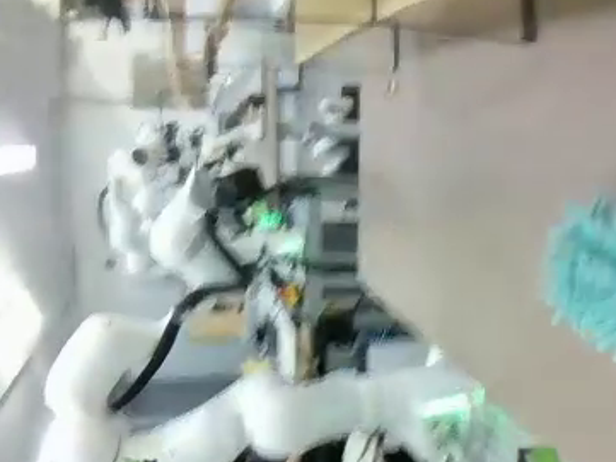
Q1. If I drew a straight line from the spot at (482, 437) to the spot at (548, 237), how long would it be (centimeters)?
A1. 52.8 cm

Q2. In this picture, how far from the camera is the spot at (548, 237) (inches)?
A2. 21.6 in

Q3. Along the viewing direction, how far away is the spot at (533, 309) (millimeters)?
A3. 579 mm

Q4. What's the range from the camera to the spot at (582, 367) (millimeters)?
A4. 492 mm

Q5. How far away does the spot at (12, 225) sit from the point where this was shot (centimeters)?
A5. 436.4 cm

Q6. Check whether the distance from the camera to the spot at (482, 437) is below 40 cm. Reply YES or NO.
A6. NO

